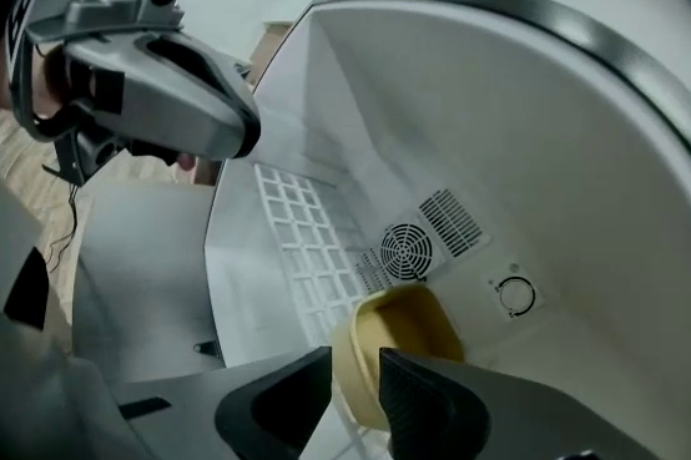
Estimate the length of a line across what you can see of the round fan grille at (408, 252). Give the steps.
Actual span ≈ 7.9 cm
Edges: (379, 252), (432, 252)
Apparent span = 432 - 379 = 53 px
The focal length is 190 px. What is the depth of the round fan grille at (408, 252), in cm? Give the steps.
Depth = focal length × actual span / apparent span = 190 × 7.9 / 53 = 28.3 cm
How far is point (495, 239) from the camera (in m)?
0.191
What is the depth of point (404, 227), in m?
0.266
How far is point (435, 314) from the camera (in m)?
0.226
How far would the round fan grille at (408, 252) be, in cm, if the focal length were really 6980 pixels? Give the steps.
Depth = focal length × actual span / apparent span = 6980 × 7.9 / 53 = 1040.4 cm
